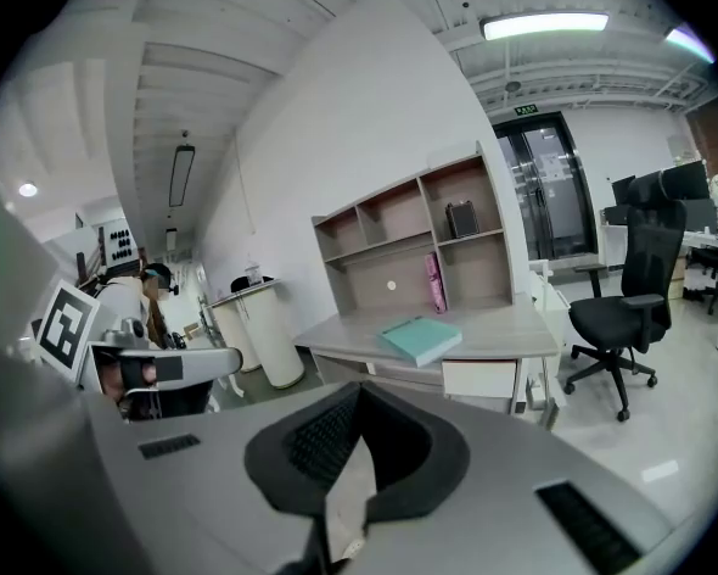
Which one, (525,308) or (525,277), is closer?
(525,308)

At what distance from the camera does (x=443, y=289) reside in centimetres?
69.0

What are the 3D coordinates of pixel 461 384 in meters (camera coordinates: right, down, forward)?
(0.294, 0.276, 0.449)

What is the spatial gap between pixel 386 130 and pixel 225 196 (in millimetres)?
2168

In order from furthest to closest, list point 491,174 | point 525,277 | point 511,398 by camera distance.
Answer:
point 525,277, point 491,174, point 511,398

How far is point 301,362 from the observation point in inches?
51.93

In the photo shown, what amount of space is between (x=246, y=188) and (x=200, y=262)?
311.4 centimetres

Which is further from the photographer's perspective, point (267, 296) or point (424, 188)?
point (267, 296)

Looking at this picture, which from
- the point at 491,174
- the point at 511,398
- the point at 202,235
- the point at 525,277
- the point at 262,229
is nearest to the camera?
the point at 511,398

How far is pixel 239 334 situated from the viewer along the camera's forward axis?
1531 mm

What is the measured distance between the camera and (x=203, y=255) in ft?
10.229

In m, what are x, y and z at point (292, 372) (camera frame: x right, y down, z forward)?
(-0.479, 0.607, 1.215)

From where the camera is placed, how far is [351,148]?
874 millimetres

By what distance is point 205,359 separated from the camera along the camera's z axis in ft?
0.423

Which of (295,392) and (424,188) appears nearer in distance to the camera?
(424,188)

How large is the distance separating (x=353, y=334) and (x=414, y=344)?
34.0 centimetres

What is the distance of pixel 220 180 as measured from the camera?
1.920 meters

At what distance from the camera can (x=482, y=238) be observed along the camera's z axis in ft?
2.198

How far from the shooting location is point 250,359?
1.583 m

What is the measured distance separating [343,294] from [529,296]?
93.8cm

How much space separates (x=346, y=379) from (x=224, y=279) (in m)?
2.682

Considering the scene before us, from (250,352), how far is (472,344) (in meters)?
1.846

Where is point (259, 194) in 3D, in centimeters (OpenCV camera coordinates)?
(-89.0, -84.0, 145.3)
